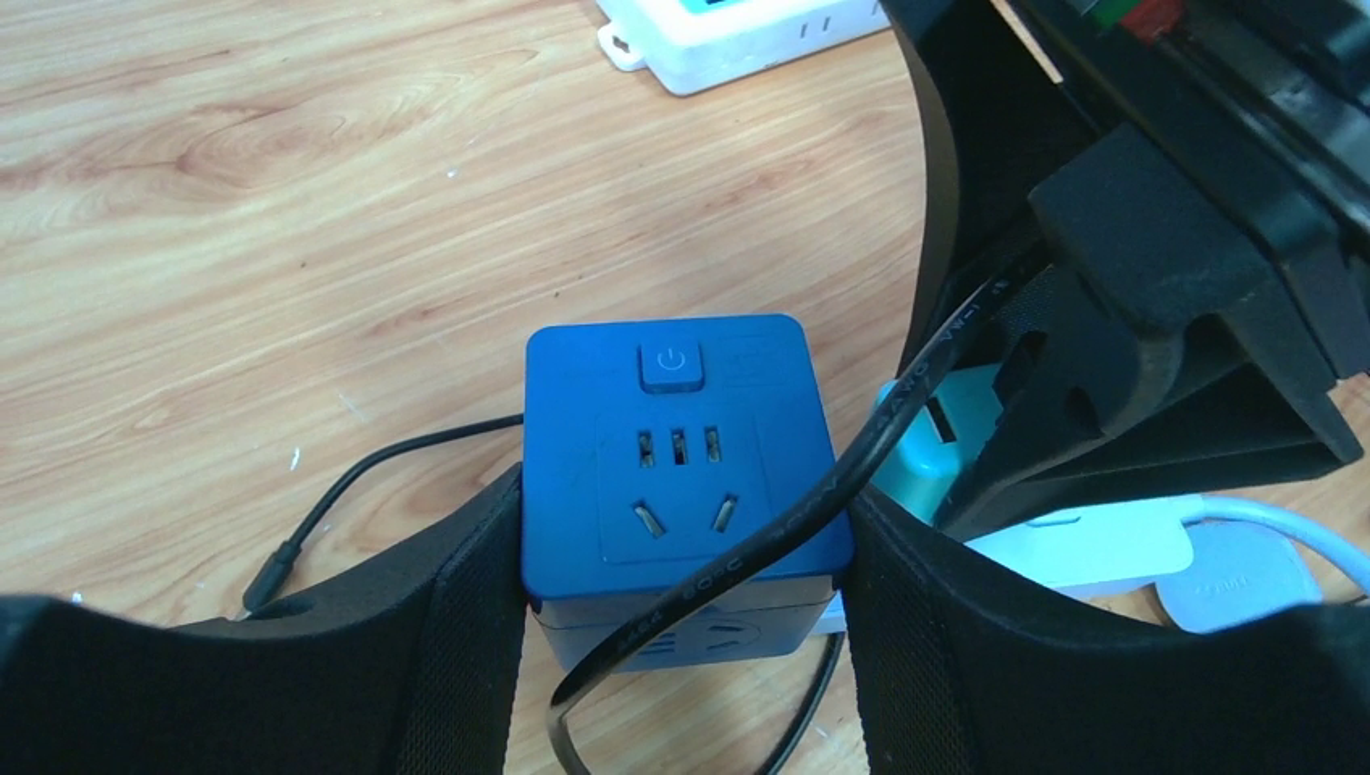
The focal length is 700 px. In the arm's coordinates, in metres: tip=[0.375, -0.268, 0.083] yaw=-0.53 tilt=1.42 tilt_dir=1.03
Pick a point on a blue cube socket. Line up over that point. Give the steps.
Blue cube socket: at (677, 444)
Spot straight below the gripper: (694, 481)
Gap right in the image ≈ -0.005 m
Gap up in the image ≈ -0.002 m
Image right, in the arm's axes = (cos(yaw), sin(yaw)) = (cos(-0.53), sin(-0.53)) = (0.863, -0.506)
Image up, in the arm's axes = (-sin(yaw), cos(yaw)) = (0.506, 0.863)
Move = gap right · image right + gap up · image up = -0.005 · (0.863, -0.506) + (-0.002) · (0.506, 0.863) = (-0.005, 0.001) m
New position = tip + move = (0.375, -0.268) + (-0.005, 0.001) = (0.370, -0.267) m
Length of the move = √((-0.005)² + 0.001²) = 0.005 m
Lined up to begin with (within 0.02 m)? 0.005 < 0.02, so yes
